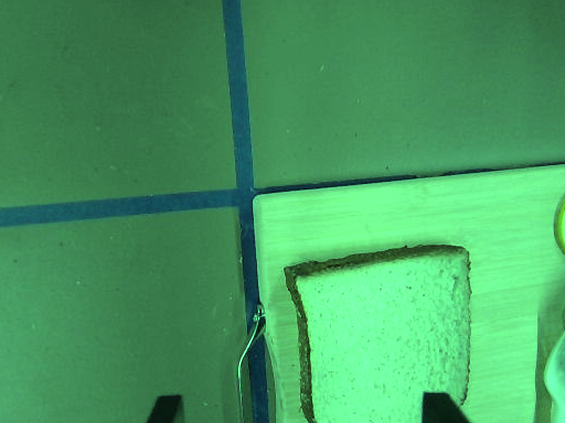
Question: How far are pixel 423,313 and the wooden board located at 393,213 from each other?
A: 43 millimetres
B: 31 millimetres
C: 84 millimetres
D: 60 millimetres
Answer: D: 60 millimetres

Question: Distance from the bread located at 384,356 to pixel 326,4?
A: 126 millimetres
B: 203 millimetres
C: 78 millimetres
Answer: B: 203 millimetres

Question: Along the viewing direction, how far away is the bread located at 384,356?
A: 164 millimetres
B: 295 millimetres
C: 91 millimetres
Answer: B: 295 millimetres

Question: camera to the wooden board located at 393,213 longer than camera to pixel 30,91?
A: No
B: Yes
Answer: B: Yes

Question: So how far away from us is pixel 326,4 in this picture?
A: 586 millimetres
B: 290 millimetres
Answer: B: 290 millimetres

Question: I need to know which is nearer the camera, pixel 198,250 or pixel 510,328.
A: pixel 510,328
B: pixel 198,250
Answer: B: pixel 198,250

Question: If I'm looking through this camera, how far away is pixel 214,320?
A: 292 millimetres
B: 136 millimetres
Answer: A: 292 millimetres

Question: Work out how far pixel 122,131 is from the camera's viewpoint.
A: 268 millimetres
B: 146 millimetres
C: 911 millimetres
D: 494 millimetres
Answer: A: 268 millimetres

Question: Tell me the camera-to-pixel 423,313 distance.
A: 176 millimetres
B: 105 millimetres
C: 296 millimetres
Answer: C: 296 millimetres

